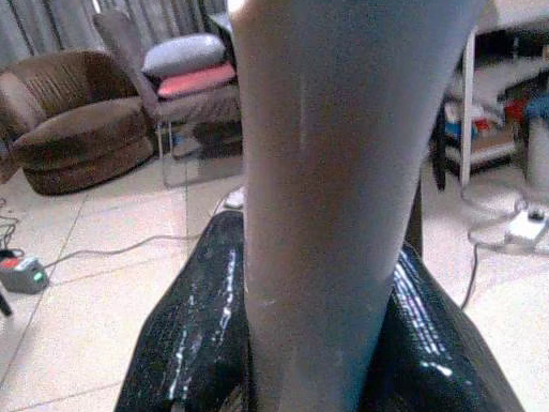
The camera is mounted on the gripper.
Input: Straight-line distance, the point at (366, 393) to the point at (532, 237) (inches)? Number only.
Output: 50.1
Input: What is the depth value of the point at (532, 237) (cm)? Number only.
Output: 115.5
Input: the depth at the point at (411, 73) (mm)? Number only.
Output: 46
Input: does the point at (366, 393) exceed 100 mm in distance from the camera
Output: no
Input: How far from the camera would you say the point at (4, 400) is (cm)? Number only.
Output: 102.3
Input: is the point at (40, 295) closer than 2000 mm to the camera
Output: yes
